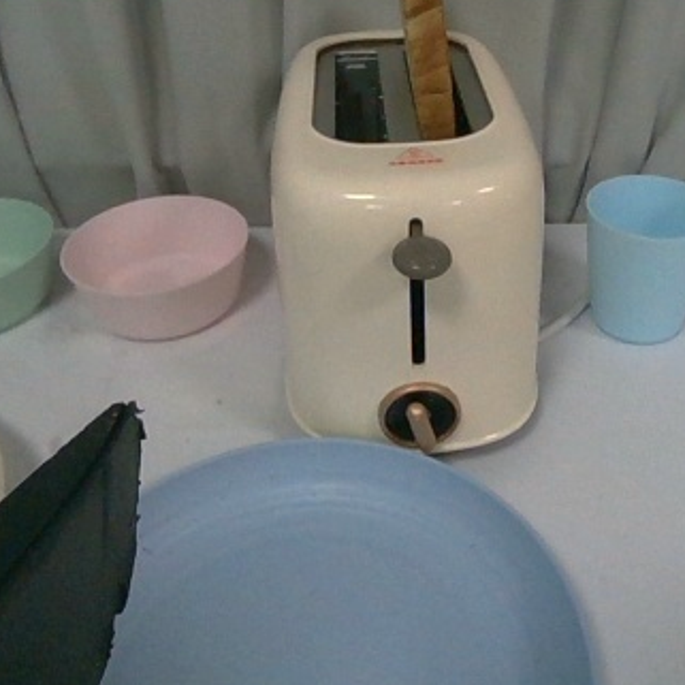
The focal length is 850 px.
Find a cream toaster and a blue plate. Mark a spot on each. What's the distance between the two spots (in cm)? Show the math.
Cream toaster: at (410, 237), depth ≈ 35.6 cm
Blue plate: at (333, 579), depth ≈ 37.0 cm
Gap in the image plane ≈ 15.3 cm
Depth gap = 37.0 − 35.6 = 1.4 cm
Total distance = √(gap in the image plane² + depth gap²) = √(15.3² + 1.4²) = 15.4 cm
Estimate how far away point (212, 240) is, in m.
0.59
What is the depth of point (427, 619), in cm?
35.1
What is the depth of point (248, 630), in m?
0.35
